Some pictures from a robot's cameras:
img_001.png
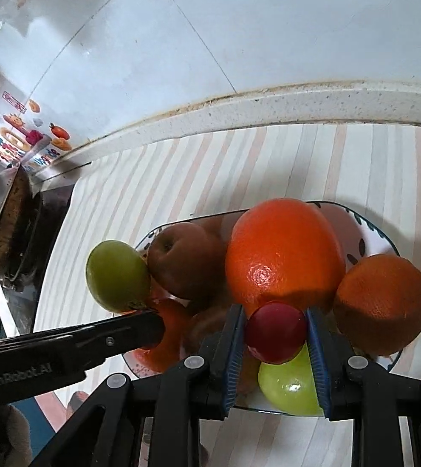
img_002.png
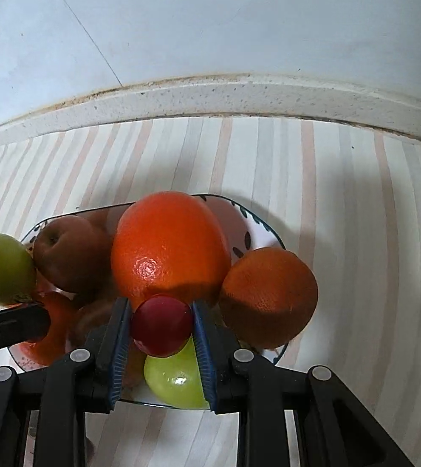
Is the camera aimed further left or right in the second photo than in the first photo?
Right
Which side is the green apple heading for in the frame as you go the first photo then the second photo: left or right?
Left
